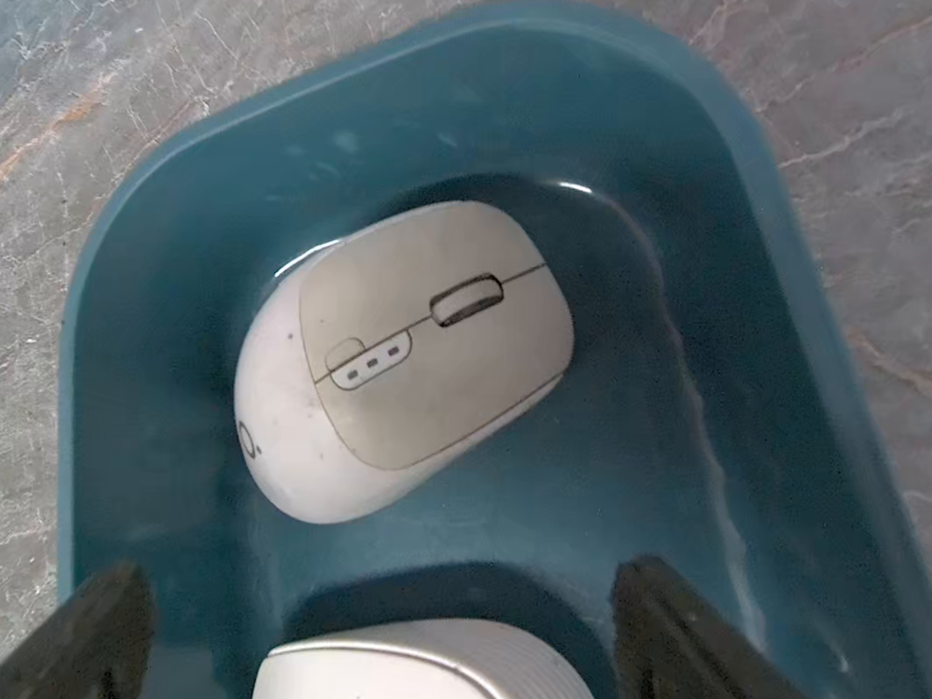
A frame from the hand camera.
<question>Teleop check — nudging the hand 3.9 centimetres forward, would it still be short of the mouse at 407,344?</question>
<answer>yes</answer>
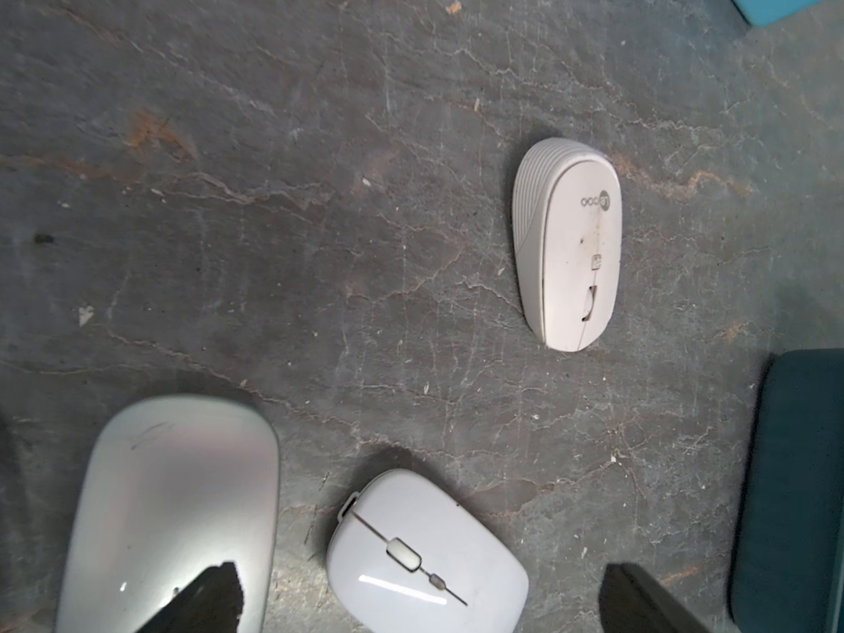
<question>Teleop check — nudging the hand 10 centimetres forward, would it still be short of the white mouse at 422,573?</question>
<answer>no</answer>
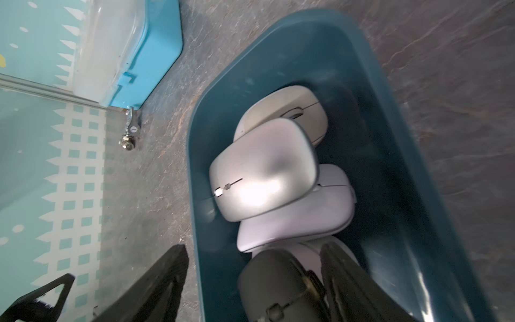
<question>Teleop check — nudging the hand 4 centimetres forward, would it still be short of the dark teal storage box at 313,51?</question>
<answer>yes</answer>
